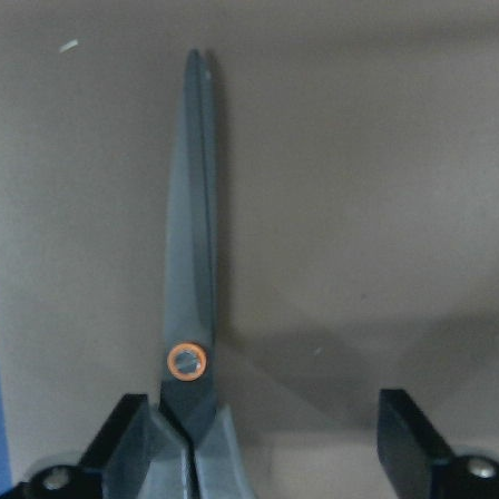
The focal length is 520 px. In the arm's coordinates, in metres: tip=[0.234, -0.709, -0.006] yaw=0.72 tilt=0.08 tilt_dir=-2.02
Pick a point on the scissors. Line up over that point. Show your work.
Scissors: at (192, 255)
Going straight down, the gripper lands at: (261, 453)
Gap right in the picture ≈ -0.019 m
Gap up in the picture ≈ 0.063 m
Picture right, in the arm's axes = (cos(yaw), sin(yaw)) = (cos(0.72), sin(0.72)) = (0.752, 0.659)
Picture up, in the arm's axes = (-sin(yaw), cos(yaw)) = (-0.659, 0.752)
Move = gap right × picture right + gap up × picture up = -0.019 × (0.752, 0.659) + 0.063 × (-0.659, 0.752) = (-0.056, 0.035) m
Goal = tip + move = (0.234, -0.709) + (-0.056, 0.035) = (0.178, -0.674) m
Distance to move = √((-0.056)² + 0.035²) = 0.066 m
Lined up to begin with (within 0.02 m)? 0.066 ≥ 0.02, so no
